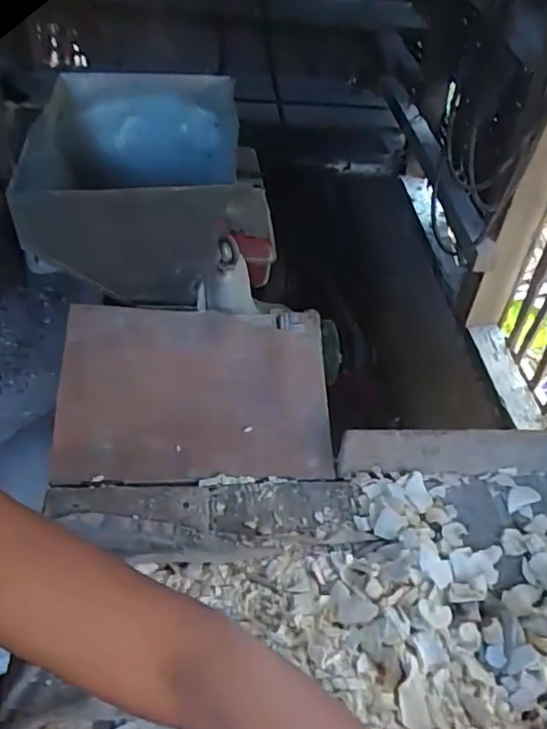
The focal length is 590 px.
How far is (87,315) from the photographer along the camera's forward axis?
2.322ft

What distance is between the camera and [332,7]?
182.1 cm

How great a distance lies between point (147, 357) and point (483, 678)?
1.559ft

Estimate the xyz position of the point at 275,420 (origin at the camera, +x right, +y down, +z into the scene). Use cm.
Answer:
(0.2, 6.5, 69.0)

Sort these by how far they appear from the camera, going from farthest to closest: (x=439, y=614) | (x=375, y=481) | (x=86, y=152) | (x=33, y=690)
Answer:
(x=86, y=152), (x=375, y=481), (x=439, y=614), (x=33, y=690)

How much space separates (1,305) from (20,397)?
0.324 m

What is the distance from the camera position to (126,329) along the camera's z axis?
706mm

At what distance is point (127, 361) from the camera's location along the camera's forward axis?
27.34 inches

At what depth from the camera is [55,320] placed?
1.879m

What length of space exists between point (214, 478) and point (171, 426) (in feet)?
0.264

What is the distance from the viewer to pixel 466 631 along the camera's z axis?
0.560 m

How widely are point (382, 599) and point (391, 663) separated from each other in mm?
61

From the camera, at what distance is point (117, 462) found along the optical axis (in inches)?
25.63

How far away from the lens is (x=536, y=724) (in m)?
0.510

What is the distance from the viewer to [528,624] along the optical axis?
22.21 inches

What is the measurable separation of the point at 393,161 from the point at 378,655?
139.2 centimetres

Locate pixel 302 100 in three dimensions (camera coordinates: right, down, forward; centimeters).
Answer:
(10.2, -93.6, 208.2)

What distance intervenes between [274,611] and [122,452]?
0.235 m

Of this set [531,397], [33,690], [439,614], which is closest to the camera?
[33,690]

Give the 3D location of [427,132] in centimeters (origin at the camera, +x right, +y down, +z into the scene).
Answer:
(40.2, -60.9, 153.4)

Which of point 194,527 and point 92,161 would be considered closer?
point 194,527

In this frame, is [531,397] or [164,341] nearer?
[164,341]

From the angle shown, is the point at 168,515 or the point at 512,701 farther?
the point at 168,515
